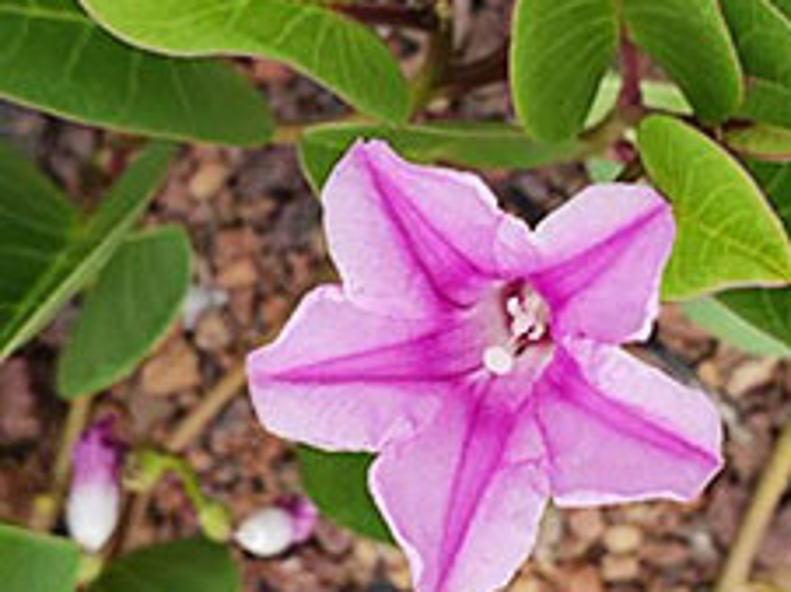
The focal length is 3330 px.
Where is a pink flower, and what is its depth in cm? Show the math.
Position in the image: (484, 362)
Endpoints: (327, 236), (694, 495)
Apparent span = √((694 − 327)² + (495 − 236)²) = 449 px
True span ≈ 5.2 cm
Depth = focal length × true span ÷ apparent span = 3330 × 5.2 ÷ 449 = 38.6 cm
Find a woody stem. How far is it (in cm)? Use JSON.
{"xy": [726, 579], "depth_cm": 54.7}
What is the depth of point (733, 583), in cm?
54.6
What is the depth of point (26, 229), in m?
0.47
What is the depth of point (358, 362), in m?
0.39
